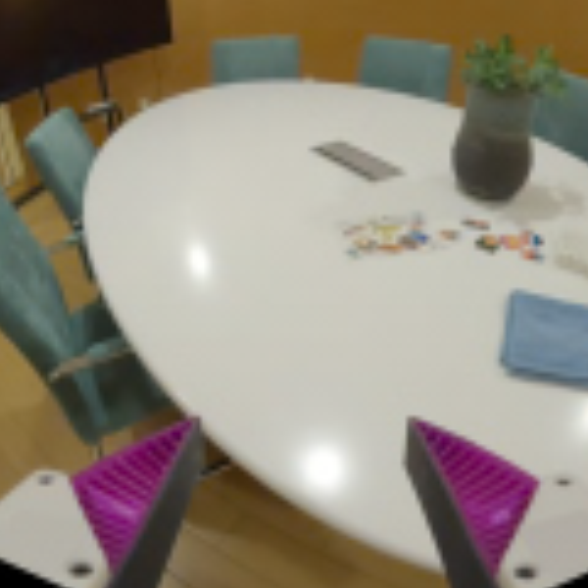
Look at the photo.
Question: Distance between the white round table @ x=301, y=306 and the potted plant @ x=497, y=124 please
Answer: 598 mm

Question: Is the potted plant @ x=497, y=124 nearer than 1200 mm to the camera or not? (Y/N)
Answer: Y

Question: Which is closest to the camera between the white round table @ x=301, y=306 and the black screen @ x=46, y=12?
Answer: The white round table

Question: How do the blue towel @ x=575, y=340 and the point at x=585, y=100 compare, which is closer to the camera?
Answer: The blue towel @ x=575, y=340

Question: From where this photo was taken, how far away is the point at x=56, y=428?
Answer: 1480 mm

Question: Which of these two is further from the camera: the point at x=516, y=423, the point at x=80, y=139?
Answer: The point at x=80, y=139

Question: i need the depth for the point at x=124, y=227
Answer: 975 mm

